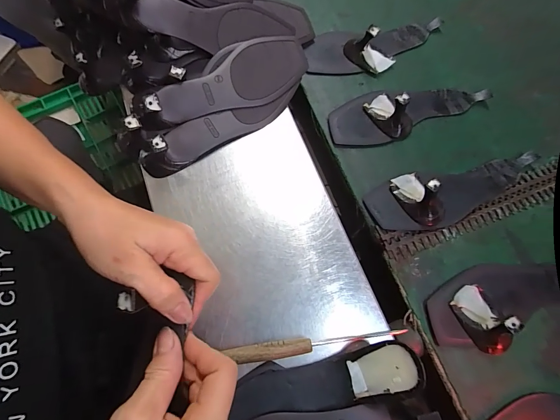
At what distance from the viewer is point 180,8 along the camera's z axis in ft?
1.188

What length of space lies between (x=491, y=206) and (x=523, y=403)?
0.215 m

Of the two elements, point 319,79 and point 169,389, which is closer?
point 169,389

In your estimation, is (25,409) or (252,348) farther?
(252,348)

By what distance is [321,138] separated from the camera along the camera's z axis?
424mm

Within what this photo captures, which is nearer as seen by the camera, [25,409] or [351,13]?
[25,409]

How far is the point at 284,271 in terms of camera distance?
340 millimetres

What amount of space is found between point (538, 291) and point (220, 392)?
36.9 centimetres

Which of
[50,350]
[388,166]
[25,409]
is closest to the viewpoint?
[25,409]

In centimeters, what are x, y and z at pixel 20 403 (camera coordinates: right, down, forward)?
(-14.7, 10.9, 17.8)

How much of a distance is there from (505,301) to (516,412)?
10.9cm

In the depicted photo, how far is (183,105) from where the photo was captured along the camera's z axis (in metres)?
0.372

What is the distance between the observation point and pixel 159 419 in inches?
7.69

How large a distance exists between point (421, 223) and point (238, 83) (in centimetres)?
28.0

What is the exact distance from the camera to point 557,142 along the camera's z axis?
0.430 meters

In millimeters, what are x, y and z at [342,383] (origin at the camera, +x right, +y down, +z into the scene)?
(58, 162, 294)

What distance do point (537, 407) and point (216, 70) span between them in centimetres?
50.8

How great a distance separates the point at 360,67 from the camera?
1.494 feet

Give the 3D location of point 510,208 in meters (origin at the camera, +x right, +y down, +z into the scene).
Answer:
(0.288, -0.002, 0.393)

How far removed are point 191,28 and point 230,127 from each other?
0.122 metres

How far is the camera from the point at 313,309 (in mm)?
328

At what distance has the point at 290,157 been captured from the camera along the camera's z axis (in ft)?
1.279

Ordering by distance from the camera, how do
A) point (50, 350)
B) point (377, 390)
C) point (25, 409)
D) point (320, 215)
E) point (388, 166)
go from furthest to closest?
point (388, 166) → point (320, 215) → point (377, 390) → point (50, 350) → point (25, 409)
